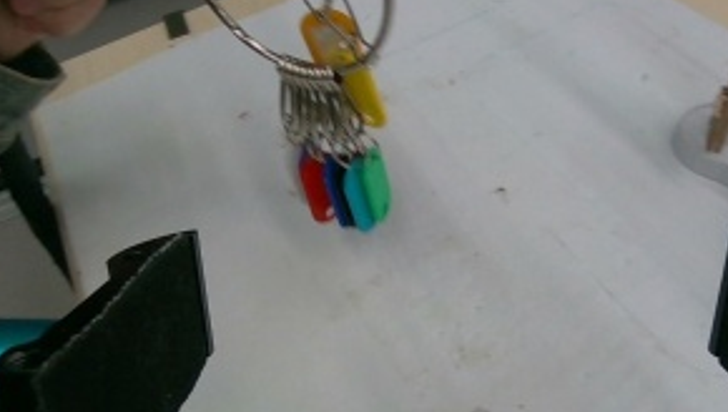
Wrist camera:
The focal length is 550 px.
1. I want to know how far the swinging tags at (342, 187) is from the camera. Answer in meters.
0.275 meters
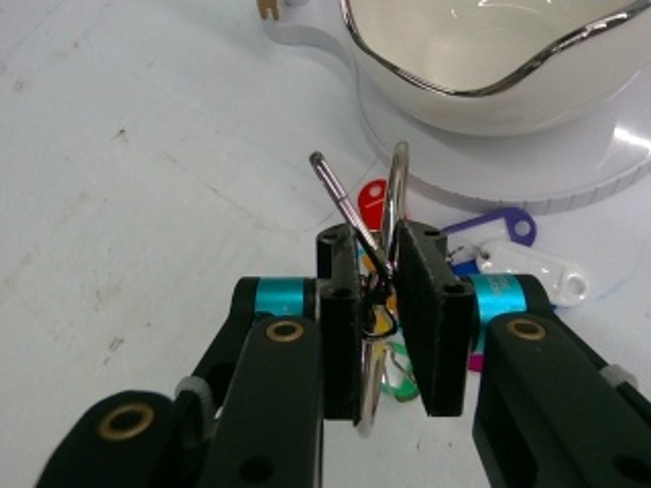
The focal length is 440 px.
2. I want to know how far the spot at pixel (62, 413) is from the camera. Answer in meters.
0.234 meters
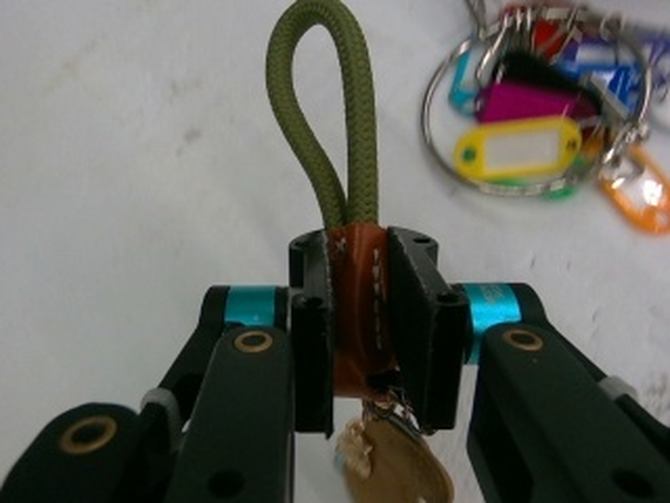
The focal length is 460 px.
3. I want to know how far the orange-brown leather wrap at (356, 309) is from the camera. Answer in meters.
0.105 meters
